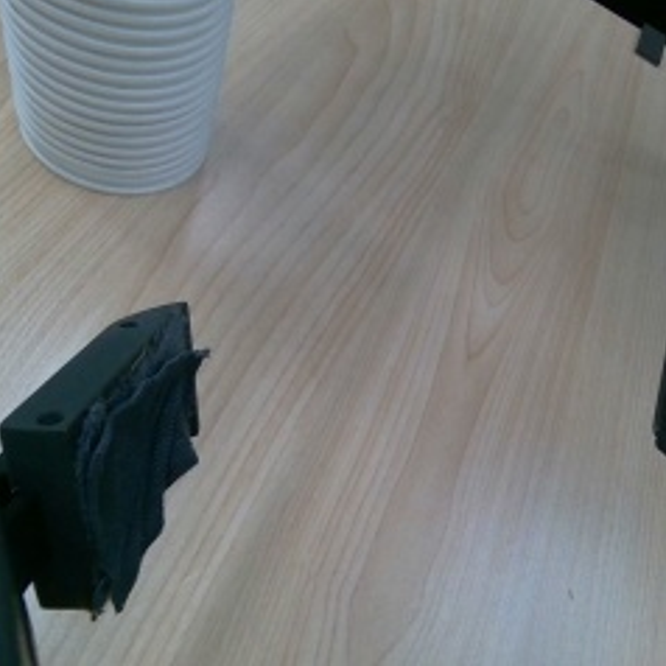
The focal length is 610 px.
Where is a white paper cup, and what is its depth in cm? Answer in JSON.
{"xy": [116, 57], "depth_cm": 18.4}
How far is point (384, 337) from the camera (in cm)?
24.1
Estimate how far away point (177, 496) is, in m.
0.187
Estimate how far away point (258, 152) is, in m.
0.267
